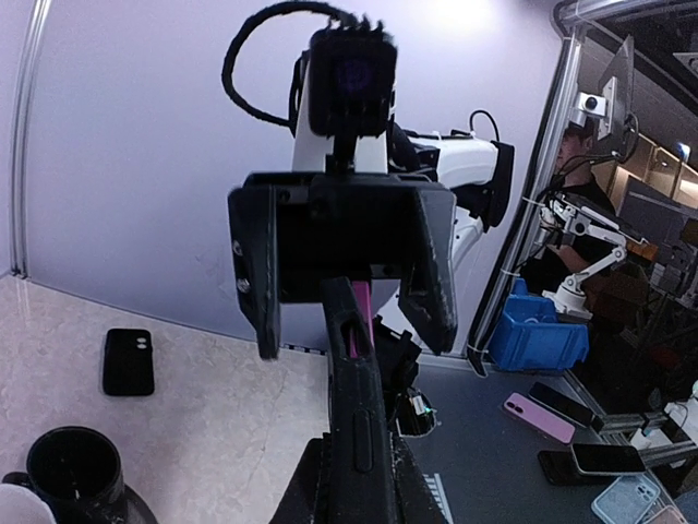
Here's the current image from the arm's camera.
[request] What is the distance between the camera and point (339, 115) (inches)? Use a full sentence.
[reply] The camera sees point (339, 115) at a depth of 6.2 inches.
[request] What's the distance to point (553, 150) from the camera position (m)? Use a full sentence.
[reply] Measured from the camera, point (553, 150) is 0.633 meters away.
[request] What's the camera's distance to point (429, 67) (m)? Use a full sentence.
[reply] Seen from the camera, point (429, 67) lies at a depth of 0.593 meters.
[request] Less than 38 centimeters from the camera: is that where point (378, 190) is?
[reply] yep
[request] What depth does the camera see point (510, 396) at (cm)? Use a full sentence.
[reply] In this image, the depth of point (510, 396) is roughly 66.1 centimeters.
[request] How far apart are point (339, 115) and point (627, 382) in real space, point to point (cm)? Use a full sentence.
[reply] distance from point (339, 115) to point (627, 382) is roughly 349.8 centimeters
